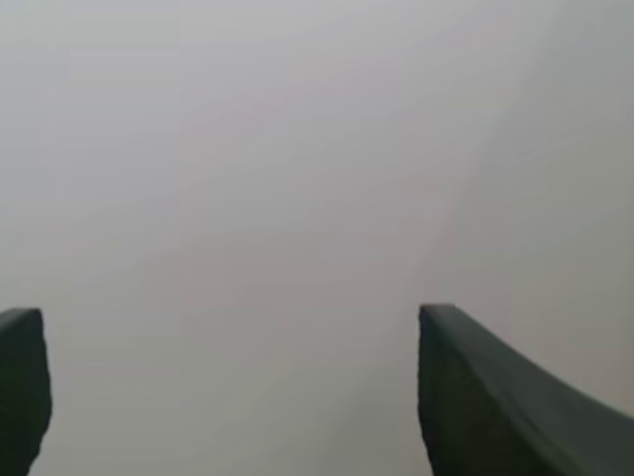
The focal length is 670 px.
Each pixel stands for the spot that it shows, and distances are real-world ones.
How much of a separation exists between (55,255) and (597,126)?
1.722ft

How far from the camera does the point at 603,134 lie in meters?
0.677

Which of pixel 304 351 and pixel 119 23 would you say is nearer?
pixel 119 23

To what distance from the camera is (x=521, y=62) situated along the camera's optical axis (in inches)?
24.57

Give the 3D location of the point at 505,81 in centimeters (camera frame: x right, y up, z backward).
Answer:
(17.7, 14.7, -61.9)

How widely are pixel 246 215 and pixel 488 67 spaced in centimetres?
26.8

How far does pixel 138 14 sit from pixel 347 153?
202 mm

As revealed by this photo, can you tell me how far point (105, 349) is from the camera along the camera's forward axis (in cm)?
50.2

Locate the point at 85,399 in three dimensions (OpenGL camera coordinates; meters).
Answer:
(-0.171, -0.118, -0.501)

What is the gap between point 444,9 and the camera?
1.911ft

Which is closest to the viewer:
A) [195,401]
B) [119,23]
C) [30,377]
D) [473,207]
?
[30,377]

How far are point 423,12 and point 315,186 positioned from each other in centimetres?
18.4

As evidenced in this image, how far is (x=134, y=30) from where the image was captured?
1.588 ft

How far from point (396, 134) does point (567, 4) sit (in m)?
0.235

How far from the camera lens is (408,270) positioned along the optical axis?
0.598 meters

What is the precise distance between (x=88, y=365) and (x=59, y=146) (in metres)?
0.162

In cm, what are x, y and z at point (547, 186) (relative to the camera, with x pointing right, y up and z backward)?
(22.4, 5.1, -65.4)

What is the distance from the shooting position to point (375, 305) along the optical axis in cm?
59.0

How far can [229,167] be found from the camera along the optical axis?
52.2 cm

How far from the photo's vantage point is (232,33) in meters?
0.512

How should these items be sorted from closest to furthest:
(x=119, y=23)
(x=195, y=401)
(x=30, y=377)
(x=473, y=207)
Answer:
(x=30, y=377) < (x=119, y=23) < (x=195, y=401) < (x=473, y=207)

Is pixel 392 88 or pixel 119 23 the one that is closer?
pixel 119 23
